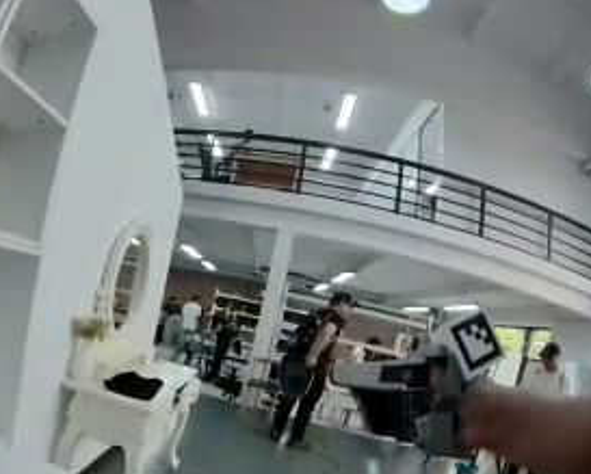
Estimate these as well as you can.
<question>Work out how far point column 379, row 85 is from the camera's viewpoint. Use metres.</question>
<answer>~5.217 metres</answer>
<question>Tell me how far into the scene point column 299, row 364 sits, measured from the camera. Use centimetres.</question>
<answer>~288.9 centimetres</answer>
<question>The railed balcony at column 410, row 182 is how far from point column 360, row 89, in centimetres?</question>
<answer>~172.0 centimetres</answer>
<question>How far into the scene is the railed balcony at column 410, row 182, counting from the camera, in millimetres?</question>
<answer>~5103 millimetres</answer>
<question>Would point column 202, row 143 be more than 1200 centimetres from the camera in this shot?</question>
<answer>No</answer>
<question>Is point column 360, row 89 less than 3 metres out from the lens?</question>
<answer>No</answer>
